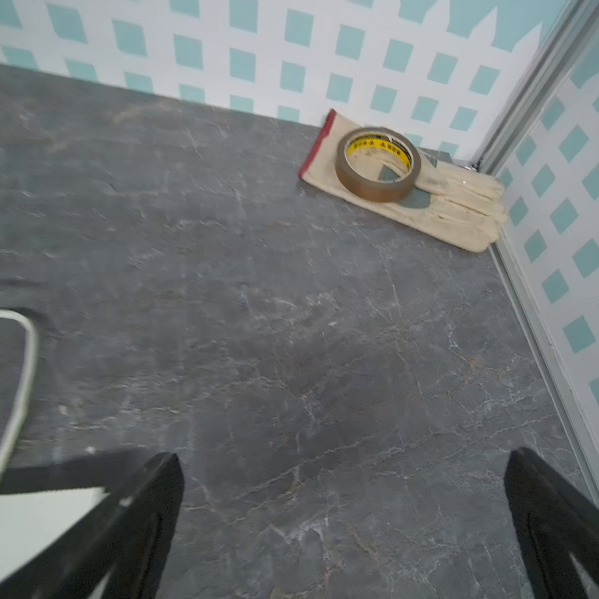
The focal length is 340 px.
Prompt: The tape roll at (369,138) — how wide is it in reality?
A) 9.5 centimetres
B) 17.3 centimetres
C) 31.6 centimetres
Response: A) 9.5 centimetres

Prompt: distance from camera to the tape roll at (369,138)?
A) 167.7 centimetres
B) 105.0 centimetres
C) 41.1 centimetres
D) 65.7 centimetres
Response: C) 41.1 centimetres

